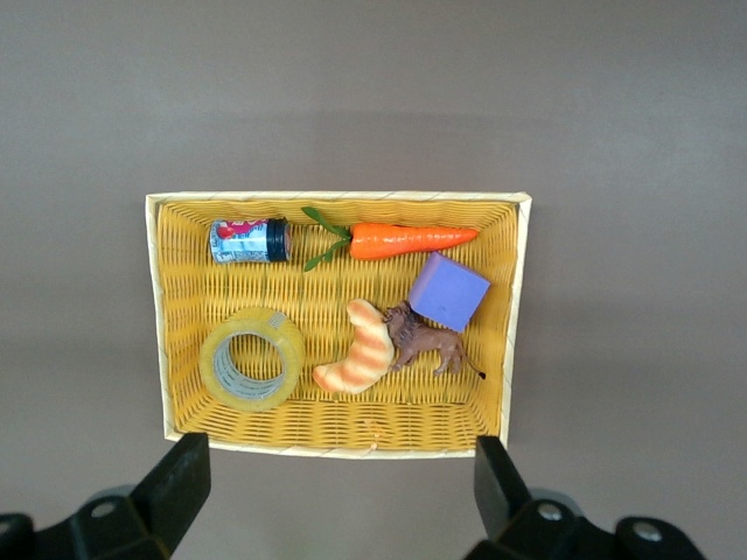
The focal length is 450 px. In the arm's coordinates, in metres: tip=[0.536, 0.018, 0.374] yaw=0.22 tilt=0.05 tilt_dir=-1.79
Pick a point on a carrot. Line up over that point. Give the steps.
Carrot: pixel (371, 242)
Going straight down, the gripper lands at: (371, 280)
Offset right in the picture ~ 0.003 m
Offset up in the picture ~ 0.049 m
Picture right, in the arm's axes = (cos(yaw), sin(yaw)) = (cos(0.22), sin(0.22)) = (0.976, 0.218)
Picture up, in the arm's axes = (-sin(yaw), cos(yaw)) = (-0.218, 0.976)
Move = offset right * picture right + offset up * picture up = 0.003 * (0.976, 0.218) + 0.049 * (-0.218, 0.976) = (-0.008, 0.048) m
New position = tip + move = (0.536, 0.018) + (-0.008, 0.048) = (0.528, 0.066) m
Length of the move = sqrt((-0.008)**2 + 0.048**2) = 0.049 m
Lined up already (within 0.02 m)? 0.049 >= 0.02, so no
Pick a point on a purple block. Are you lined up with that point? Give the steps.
Purple block: pixel (447, 292)
Going straight down, the gripper lands at: (371, 280)
Offset right in the picture ~ 0.080 m
Offset up in the picture ~ -0.003 m
Picture right, in the arm's axes = (cos(yaw), sin(yaw)) = (cos(0.22), sin(0.22)) = (0.976, 0.218)
Picture up, in the arm's axes = (-sin(yaw), cos(yaw)) = (-0.218, 0.976)
Move = offset right * picture right + offset up * picture up = 0.080 * (0.976, 0.218) + (-0.003) * (-0.218, 0.976) = (0.079, 0.015) m
New position = tip + move = (0.536, 0.018) + (0.079, 0.015) = (0.615, 0.033) m
Length of the move = sqrt(0.079**2 + 0.015**2) = 0.080 m
Lined up (within 0.02 m)? 0.080 >= 0.02, so no
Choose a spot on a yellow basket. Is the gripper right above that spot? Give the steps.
Yellow basket: pixel (416, 414)
Going straight down, the gripper lands at: (371, 280)
Offset right in the picture ~ 0.052 m
Offset up in the picture ~ -0.158 m
Picture right, in the arm's axes = (cos(yaw), sin(yaw)) = (cos(0.22), sin(0.22)) = (0.976, 0.218)
Picture up, in the arm's axes = (-sin(yaw), cos(yaw)) = (-0.218, 0.976)
Move = offset right * picture right + offset up * picture up = 0.052 * (0.976, 0.218) + (-0.158) * (-0.218, 0.976) = (0.085, -0.143) m
New position = tip + move = (0.536, 0.018) + (0.085, -0.143) = (0.621, -0.125) m
Length of the move = sqrt(0.085**2 + (-0.143)**2) = 0.166 m
Lined up (within 0.02 m)? 0.166 >= 0.02, so no
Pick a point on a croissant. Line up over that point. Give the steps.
Croissant: pixel (351, 376)
Going straight down, the gripper lands at: (371, 280)
Offset right in the picture ~ -0.022 m
Offset up in the picture ~ -0.105 m
Picture right, in the arm's axes = (cos(yaw), sin(yaw)) = (cos(0.22), sin(0.22)) = (0.976, 0.218)
Picture up, in the arm's axes = (-sin(yaw), cos(yaw)) = (-0.218, 0.976)
Move = offset right * picture right + offset up * picture up = -0.022 * (0.976, 0.218) + (-0.105) * (-0.218, 0.976) = (0.001, -0.107) m
New position = tip + move = (0.536, 0.018) + (0.001, -0.107) = (0.537, -0.089) m
Length of the move = sqrt(0.001**2 + (-0.107)**2) = 0.107 m
Lined up already (within 0.02 m)? 0.107 >= 0.02, so no
